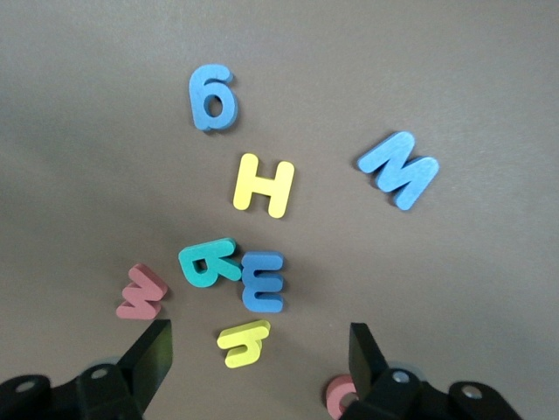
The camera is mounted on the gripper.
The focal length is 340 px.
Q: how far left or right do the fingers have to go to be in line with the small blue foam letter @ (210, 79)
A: 2.8 centimetres left.
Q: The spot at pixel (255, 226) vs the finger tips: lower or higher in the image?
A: Higher.
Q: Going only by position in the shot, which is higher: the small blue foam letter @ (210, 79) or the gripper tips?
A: The small blue foam letter @ (210, 79).
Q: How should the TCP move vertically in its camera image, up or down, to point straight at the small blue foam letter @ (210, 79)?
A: Up.
